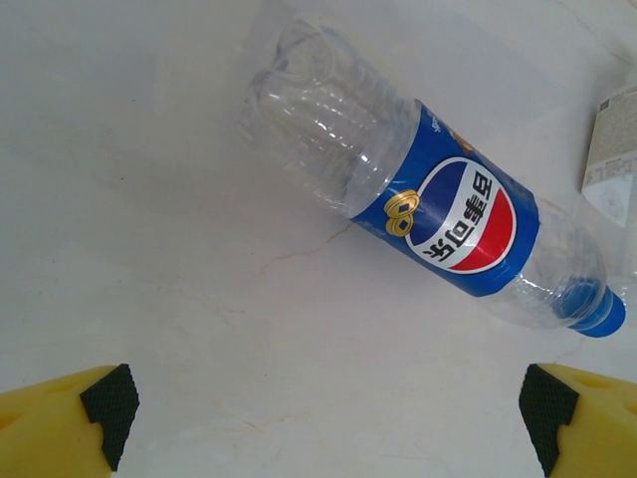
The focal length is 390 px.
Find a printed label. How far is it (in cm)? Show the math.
Position in the image: (452, 211)
Edge pixels: (422, 264), (488, 161)
Size in the image = √((488 - 422)² + (264 - 161)²) = 122 px
Real size ≈ 5.4 cm
Distance from the camera = focal length · real size / size in the image = 390 · 5.4 / 122 = 17.3 cm
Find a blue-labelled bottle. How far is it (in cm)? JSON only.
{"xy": [365, 146], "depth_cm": 14.9}
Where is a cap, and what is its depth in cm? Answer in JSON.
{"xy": [589, 328], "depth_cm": 21.2}
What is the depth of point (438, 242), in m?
0.16
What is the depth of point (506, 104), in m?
0.26
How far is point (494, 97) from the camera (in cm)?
25.7
